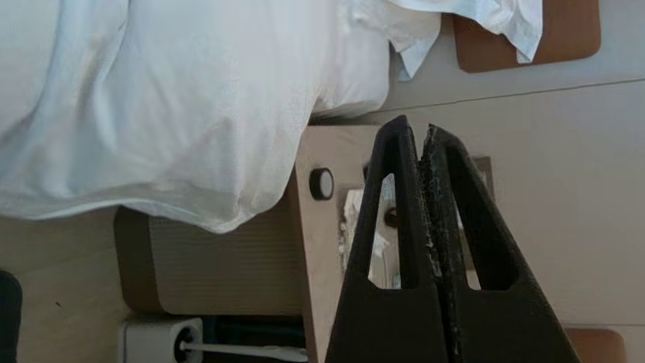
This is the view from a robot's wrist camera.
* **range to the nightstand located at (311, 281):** 82.2cm
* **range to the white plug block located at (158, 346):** 107.4cm
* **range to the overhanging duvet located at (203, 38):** 39.5cm
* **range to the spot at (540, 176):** 112.4cm
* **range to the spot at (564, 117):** 108.2cm
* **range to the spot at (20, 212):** 50.5cm
